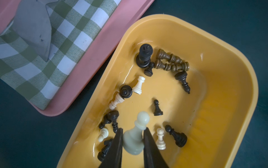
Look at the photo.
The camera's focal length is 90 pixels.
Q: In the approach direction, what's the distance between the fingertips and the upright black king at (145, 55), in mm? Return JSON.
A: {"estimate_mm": 61}
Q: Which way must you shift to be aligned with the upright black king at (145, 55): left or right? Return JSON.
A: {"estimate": "right"}
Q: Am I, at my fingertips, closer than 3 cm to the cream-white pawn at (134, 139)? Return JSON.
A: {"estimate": true}
